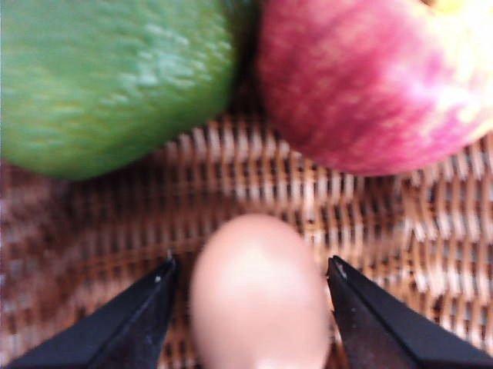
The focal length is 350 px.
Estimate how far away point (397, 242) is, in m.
0.143
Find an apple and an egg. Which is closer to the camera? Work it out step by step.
Apple: at (377, 80), depth ≈ 7.0 cm
Egg: at (259, 296), depth ≈ 9.9 cm
Depths: 7.0 < 9.9
Closer: apple
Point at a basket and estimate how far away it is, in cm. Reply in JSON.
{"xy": [255, 185], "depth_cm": 13.5}
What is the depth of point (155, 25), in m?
0.078
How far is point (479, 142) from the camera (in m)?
0.118
